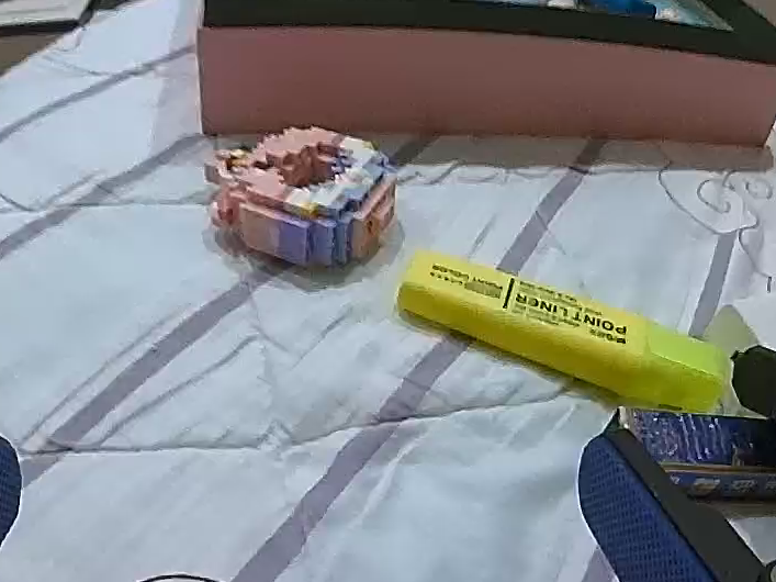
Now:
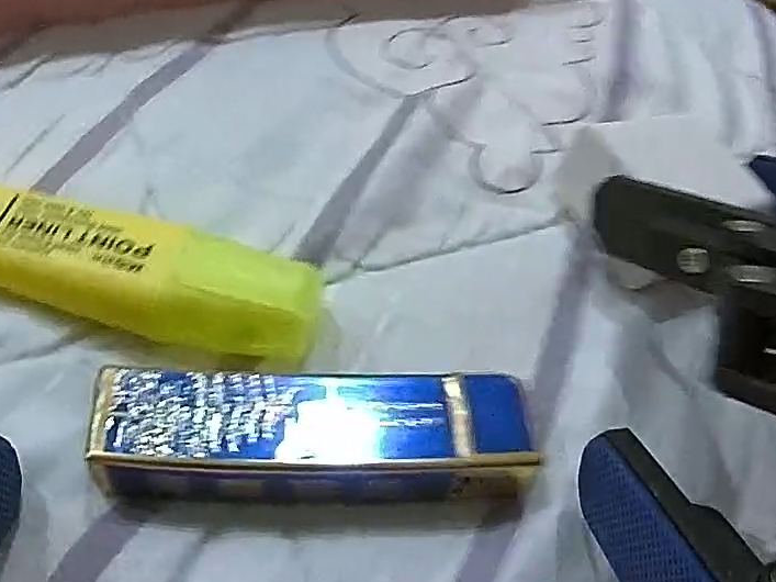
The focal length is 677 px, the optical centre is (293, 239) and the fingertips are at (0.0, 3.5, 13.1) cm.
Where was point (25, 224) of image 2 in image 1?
[530, 301]
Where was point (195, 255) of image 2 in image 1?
[655, 335]
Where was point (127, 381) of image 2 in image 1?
[638, 415]
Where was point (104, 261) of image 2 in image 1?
[598, 335]
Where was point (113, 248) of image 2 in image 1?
[601, 326]
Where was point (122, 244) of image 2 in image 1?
[606, 323]
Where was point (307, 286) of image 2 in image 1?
[720, 360]
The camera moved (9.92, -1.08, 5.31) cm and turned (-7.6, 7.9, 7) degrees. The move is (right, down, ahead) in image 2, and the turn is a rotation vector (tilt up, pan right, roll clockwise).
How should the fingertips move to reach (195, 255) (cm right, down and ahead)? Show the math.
Same point in image 1: (655, 335)
Lens distortion: too large to triangulate
Estimated depth ≈ 13.4 cm
Right of the camera = (x - centre x) × depth / focal length = (195 - 293) × 13.4 / 677 = -1.9 cm
Down from the camera = (y - centre y) × depth / focal length = (255 - 239) × 13.4 / 677 = 0.3 cm
From the fingertips = (right, down, depth) - fingertips = (-1.9, 0.3, 13.4) - (0.0, 3.5, 13.1) = (-1.9, -3.2, 0.3) cm
Is that point where the fingertips would close? no
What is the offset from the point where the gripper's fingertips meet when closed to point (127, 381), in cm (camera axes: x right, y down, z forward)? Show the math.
Same point in image 1: (638, 415)
Lens distortion: too large to triangulate
Estimated depth ≈ 11.4 cm
Right of the camera ≈ -2.9 cm
Down from the camera ≈ 2.5 cm
From the fingertips = (right, down, depth) - fingertips = (-2.9, 2.5, 11.4) - (0.0, 3.5, 13.1) = (-2.9, -1.0, -1.7) cm
Is that point where the fingertips would close? maybe
